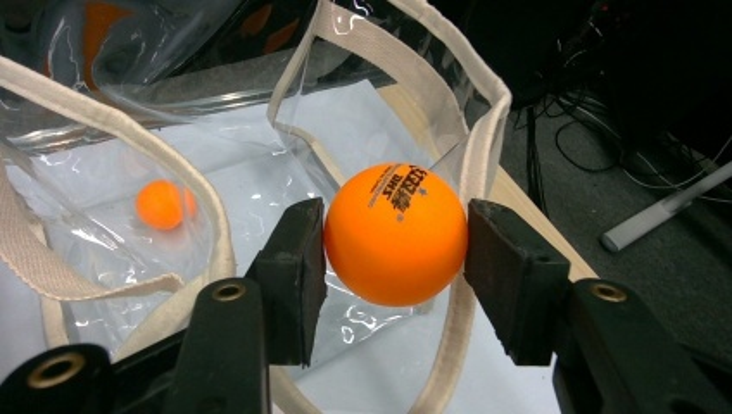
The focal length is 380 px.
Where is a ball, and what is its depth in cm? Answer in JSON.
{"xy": [394, 235], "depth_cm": 8.5}
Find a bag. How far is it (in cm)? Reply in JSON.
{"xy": [214, 250], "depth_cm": 10.8}
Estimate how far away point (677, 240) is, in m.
1.303
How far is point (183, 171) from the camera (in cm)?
13.7
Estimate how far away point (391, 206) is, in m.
0.088
